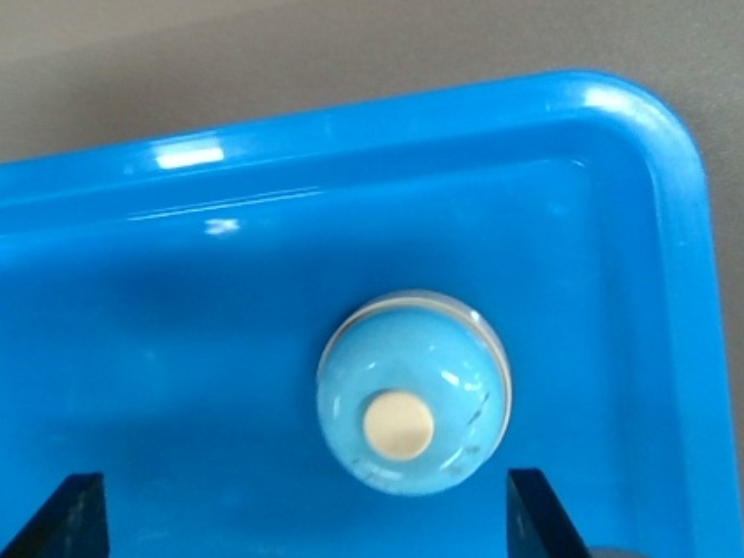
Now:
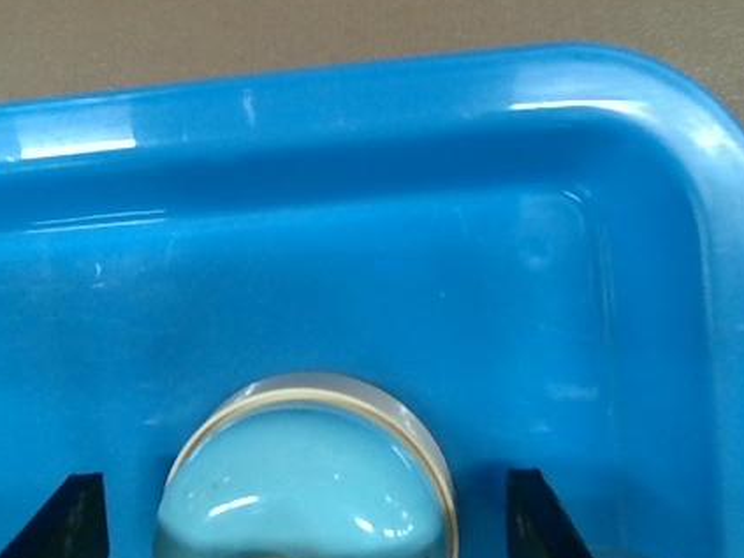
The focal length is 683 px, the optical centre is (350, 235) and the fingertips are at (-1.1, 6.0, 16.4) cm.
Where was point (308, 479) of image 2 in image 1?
[412, 350]
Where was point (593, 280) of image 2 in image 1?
[596, 221]
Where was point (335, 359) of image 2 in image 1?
[424, 281]
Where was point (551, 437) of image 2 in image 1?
[572, 329]
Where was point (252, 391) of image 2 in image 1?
[371, 302]
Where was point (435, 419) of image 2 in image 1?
[494, 319]
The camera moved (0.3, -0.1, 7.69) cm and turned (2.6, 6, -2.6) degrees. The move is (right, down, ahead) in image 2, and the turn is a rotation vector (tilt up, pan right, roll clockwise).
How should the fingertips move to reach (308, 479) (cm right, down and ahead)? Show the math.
In image 1: (412, 350)
Lens distortion: small
Corrected for the turn = (412, 350) rotated by (-2.6, -6, 2.6) degrees = (335, 383)
Parallax in y = 383 - 479 = -96 px
Pixels from centre = 383 - 235 = 148 px
Depth = (focal length * move down - pixels from centre * move ahead) / parallax = (683 * (-0.1) - 148 * 7.69) / (-96) = (-68.3 - 1138.12) / (-96) = -1206.42 / (-96) = 12.6 cm
Right of the camera = (x - centre x) * depth / focal length = (308 - 350) * 12.6 / 683 = -0.8 cm
Down from the camera = (y - centre y) * depth / focal length = (479 - 235) * 12.6 / 683 = 4.5 cm
Offset = (right, down, depth) - fingertips = (-0.8, 4.5, 12.6) - (-1.1, 6.0, 16.4) = (0.3, -1.5, -3.8) cm
Between the fingers? no
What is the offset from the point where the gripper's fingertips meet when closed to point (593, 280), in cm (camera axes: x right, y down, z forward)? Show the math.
In image 1: (596, 221)
Lens distortion: small
Corrected for the turn = (596, 221) rotated by (-2.6, -6, 2.6) degrees = (518, 261)
Parallax in x = 518 - 593 = -75 px
Pixels from centre = 518 - 350 = 168 px
Depth = (focal length * move right - pixels from centre * move ahead) / parallax = (683 * 0.3 - 168 * 7.69) / (-75) = (204.9 - 1291.92) / (-75) = -1087.02 / (-75) = 14.5 cm
Right of the camera = (x - centre x) * depth / focal length = (593 - 350) * 14.5 / 683 = 5.2 cm
Down from the camera = (y - centre y) * depth / focal length = (280 - 235) * 14.5 / 683 = 1.0 cm
Offset = (right, down, depth) - fingertips = (5.2, 1.0, 14.5) - (-1.1, 6.0, 16.4) = (6.3, -5.0, -1.9) cm
Between the fingers? no
